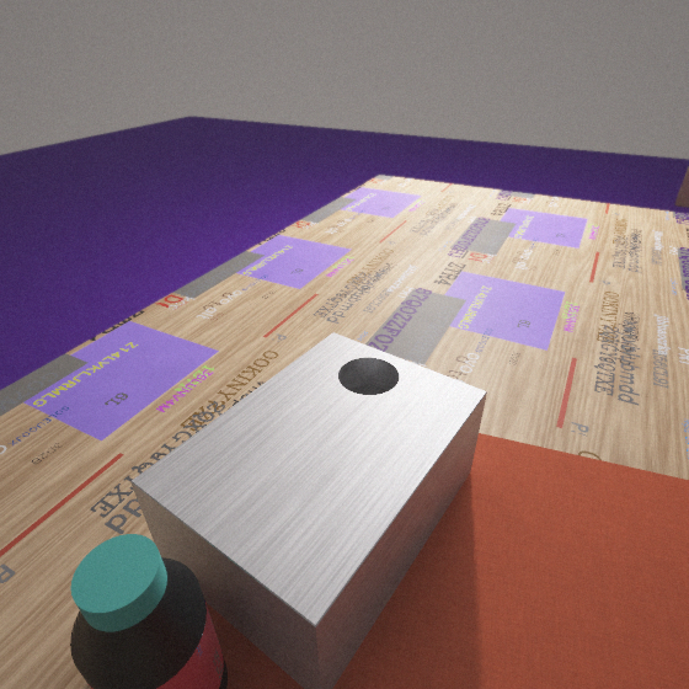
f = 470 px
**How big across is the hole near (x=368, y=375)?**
0.041 m

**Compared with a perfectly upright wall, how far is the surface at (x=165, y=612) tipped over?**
30 degrees

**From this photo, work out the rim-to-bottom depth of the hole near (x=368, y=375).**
0.025 m

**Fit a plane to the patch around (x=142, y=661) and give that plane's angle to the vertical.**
30 degrees

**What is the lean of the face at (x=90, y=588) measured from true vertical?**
90 degrees

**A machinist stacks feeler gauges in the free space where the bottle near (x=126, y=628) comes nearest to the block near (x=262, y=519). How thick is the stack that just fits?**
0.012 m

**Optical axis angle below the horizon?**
34 degrees

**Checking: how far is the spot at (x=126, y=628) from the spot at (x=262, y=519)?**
0.070 m

